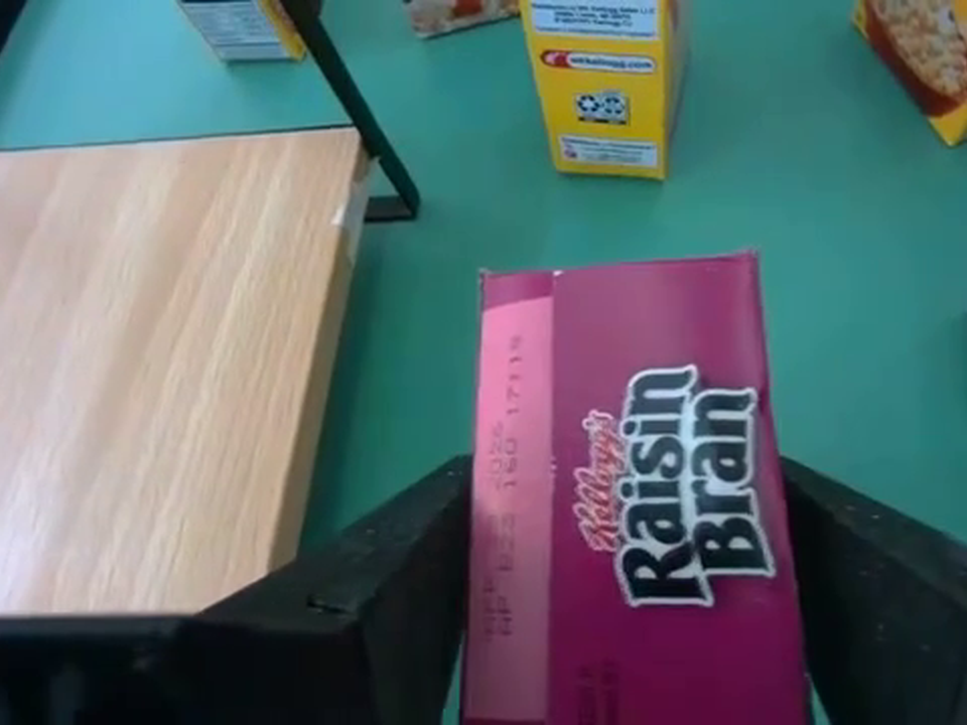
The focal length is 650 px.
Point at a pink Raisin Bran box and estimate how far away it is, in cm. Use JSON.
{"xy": [633, 631], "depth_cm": 7.4}
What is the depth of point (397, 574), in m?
0.067
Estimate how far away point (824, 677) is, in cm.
8.4
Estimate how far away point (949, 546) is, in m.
0.074
